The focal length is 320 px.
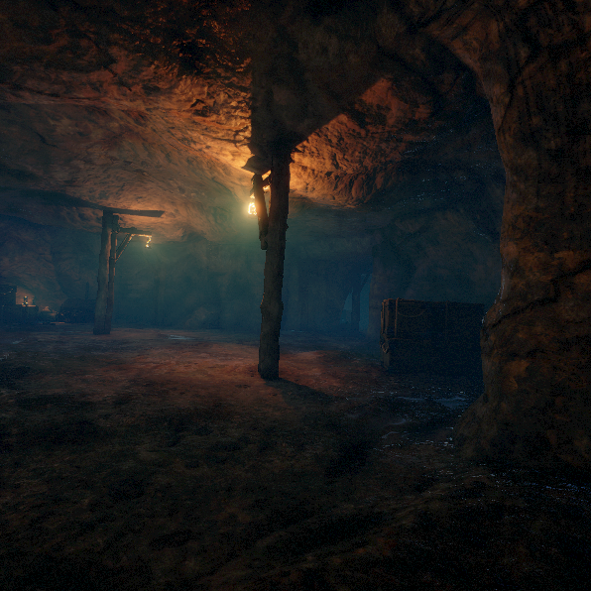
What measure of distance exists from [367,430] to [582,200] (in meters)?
3.12

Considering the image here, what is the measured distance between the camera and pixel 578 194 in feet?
9.76

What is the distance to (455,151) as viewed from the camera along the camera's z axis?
7.31m

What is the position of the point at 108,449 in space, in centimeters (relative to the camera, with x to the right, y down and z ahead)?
(-171, 141, 286)

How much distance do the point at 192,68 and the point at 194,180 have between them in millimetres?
5617

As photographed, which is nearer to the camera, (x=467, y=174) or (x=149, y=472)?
(x=149, y=472)

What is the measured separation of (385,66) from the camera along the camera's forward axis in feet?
14.7

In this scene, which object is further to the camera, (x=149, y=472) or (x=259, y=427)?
(x=259, y=427)

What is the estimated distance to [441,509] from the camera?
74.3 inches

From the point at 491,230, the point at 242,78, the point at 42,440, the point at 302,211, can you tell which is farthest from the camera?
the point at 302,211

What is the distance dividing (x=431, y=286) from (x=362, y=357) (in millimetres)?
5381

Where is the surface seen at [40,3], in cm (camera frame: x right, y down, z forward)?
(-298, -341, 367)

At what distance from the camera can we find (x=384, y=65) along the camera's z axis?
4.47 meters

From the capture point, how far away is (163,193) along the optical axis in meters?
11.5

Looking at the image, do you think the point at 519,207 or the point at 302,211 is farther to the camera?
the point at 302,211

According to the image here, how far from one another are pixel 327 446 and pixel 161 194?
1129 cm

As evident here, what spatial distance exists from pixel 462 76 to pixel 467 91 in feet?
1.21

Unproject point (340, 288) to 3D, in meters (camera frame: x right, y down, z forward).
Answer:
(3.00, -0.50, 21.21)

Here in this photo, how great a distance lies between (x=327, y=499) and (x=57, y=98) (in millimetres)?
7211

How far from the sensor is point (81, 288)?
19401 mm

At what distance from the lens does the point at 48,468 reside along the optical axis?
249 cm

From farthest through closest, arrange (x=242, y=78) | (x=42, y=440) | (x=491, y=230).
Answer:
(x=491, y=230) > (x=242, y=78) > (x=42, y=440)

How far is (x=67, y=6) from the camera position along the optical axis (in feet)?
12.2
